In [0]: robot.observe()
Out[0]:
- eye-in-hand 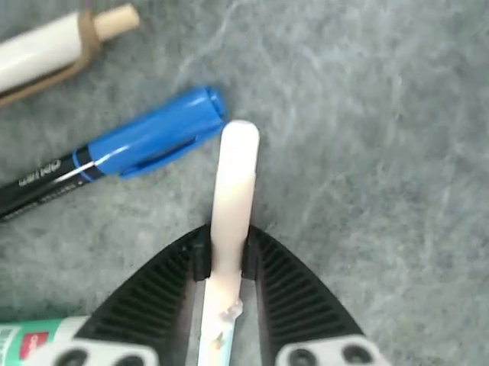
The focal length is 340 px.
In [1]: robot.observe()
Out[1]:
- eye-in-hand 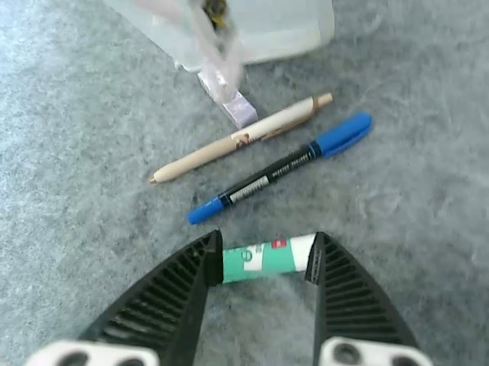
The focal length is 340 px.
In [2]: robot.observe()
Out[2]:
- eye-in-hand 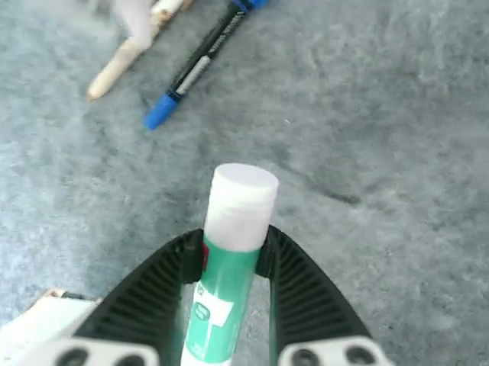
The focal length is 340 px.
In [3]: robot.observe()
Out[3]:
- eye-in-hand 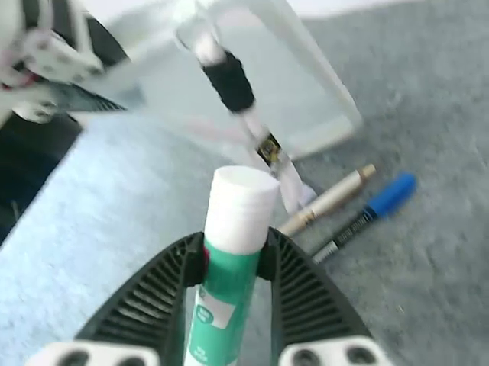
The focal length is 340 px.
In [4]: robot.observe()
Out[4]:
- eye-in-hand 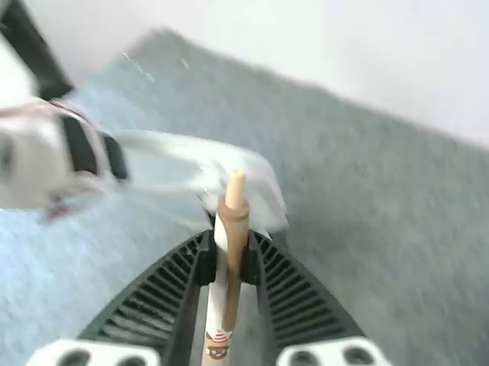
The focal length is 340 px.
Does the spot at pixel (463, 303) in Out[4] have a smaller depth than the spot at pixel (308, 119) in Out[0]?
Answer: no
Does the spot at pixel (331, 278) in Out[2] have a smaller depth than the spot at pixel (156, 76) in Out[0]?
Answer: no
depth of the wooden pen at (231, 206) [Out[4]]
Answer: approximately 122mm
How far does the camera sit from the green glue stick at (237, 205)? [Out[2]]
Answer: approximately 116mm
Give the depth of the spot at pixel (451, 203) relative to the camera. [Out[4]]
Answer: approximately 428mm
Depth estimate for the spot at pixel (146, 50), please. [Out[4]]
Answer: approximately 750mm
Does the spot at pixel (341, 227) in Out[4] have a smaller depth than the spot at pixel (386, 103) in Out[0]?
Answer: no
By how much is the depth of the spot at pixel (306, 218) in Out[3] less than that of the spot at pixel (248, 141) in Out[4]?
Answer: 234mm
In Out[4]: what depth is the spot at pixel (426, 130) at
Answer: approximately 474mm
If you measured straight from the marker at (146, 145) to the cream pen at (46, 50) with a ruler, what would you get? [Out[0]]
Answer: approximately 36mm
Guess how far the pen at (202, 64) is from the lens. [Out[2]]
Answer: approximately 221mm
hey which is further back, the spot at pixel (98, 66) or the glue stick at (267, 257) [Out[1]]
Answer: the spot at pixel (98, 66)
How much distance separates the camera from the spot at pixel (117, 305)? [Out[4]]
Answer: approximately 91mm
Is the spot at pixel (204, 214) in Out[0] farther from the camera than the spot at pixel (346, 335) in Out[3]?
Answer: yes
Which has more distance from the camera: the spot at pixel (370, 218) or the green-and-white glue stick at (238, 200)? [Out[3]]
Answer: the spot at pixel (370, 218)
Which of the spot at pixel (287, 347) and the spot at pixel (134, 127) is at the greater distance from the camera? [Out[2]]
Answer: the spot at pixel (134, 127)
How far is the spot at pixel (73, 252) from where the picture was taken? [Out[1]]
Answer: approximately 248mm
